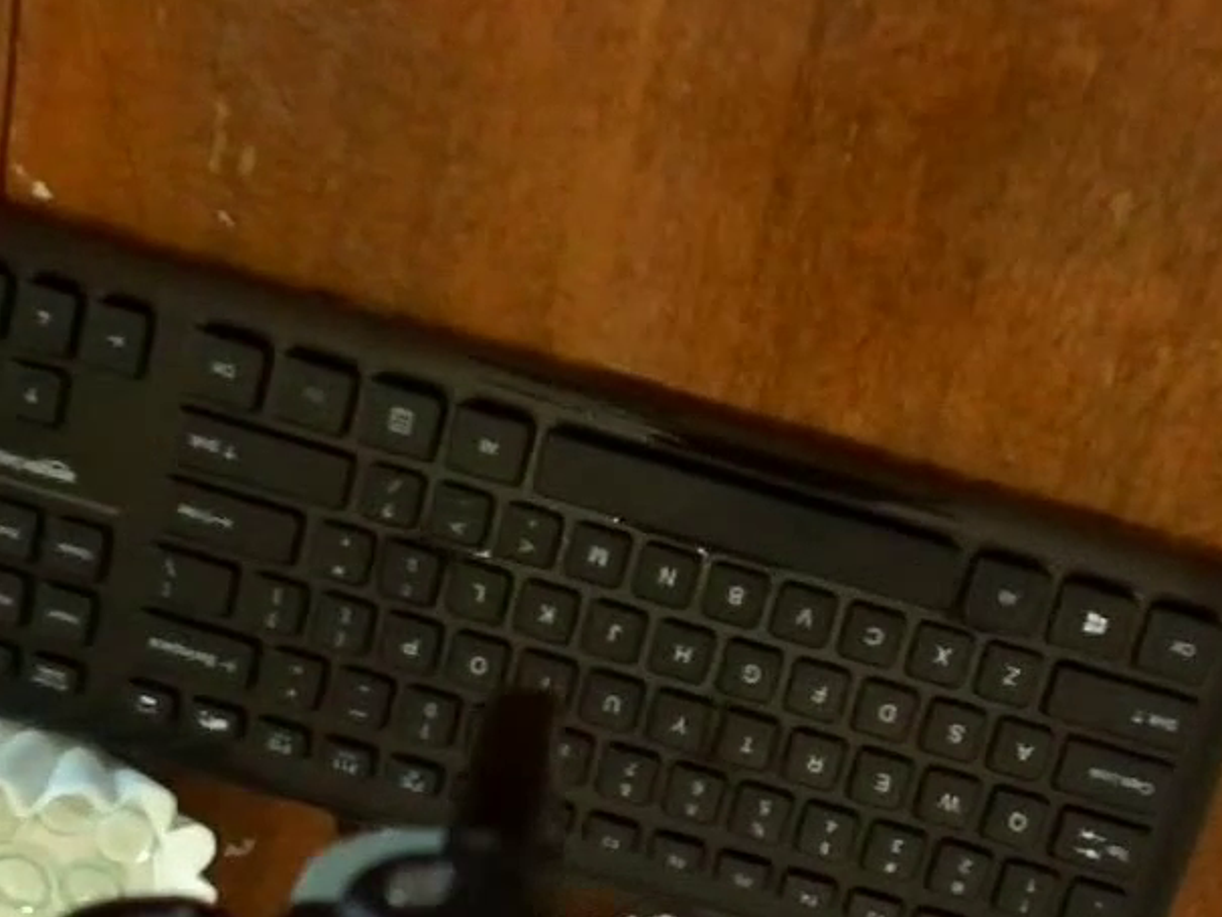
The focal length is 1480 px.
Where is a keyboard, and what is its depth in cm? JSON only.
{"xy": [39, 473], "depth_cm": 39.6}
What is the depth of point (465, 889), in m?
0.115
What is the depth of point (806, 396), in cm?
39.2
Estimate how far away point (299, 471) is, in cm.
39.1
